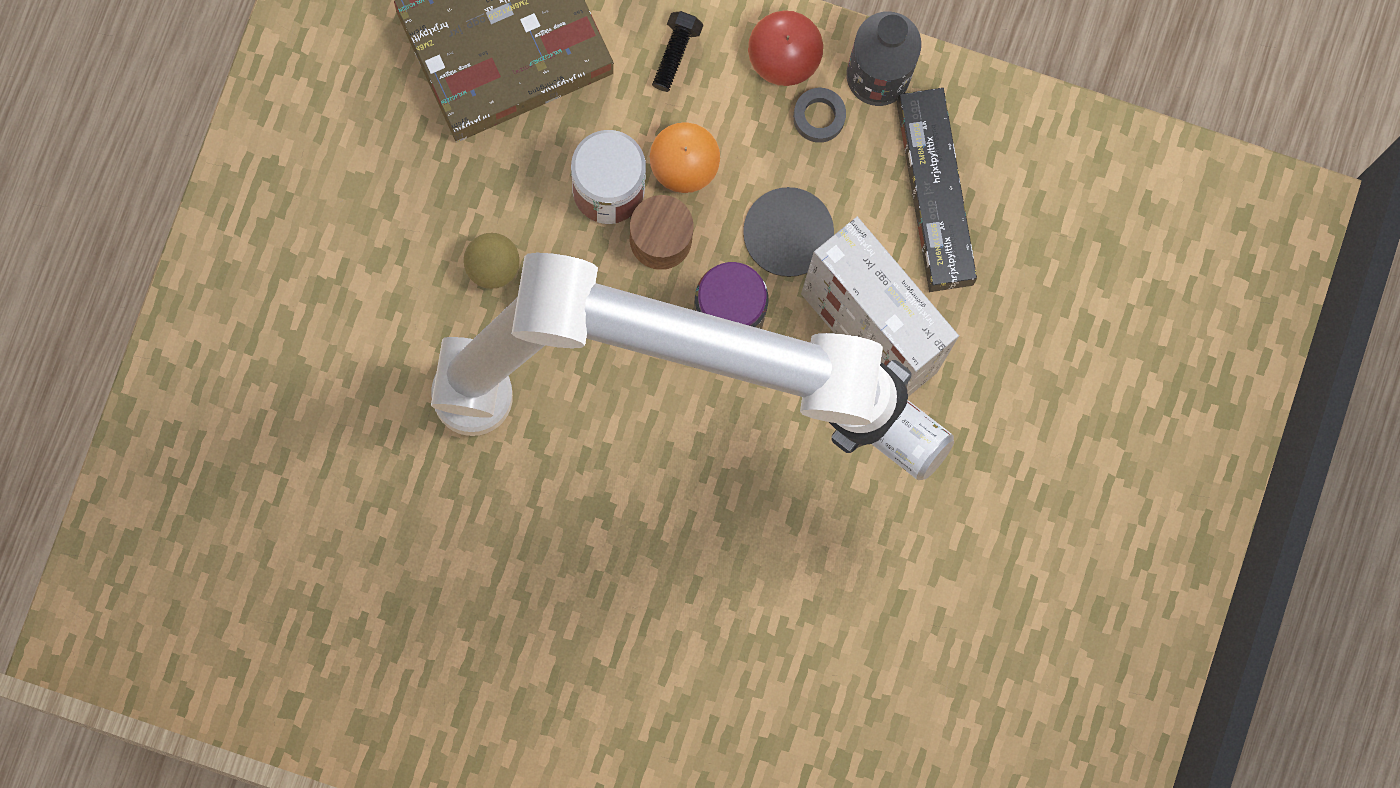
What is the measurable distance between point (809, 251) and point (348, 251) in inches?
18.51

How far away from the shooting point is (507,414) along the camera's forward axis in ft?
10.907

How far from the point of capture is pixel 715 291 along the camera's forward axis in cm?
321.7

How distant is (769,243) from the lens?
3366 mm

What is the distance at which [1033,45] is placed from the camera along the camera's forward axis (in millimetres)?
4107

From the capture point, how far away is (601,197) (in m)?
3.261

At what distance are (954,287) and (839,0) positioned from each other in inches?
33.27

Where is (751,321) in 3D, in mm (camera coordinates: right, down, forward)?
(50, -71, 3213)

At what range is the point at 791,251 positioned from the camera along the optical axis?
11.041 ft

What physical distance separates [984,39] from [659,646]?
3.722 ft

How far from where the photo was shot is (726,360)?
2768 mm

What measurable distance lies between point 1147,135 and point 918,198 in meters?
0.256

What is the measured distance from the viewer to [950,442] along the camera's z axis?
3.035 m

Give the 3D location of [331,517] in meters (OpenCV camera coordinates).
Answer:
(-0.371, 0.124, 3.314)
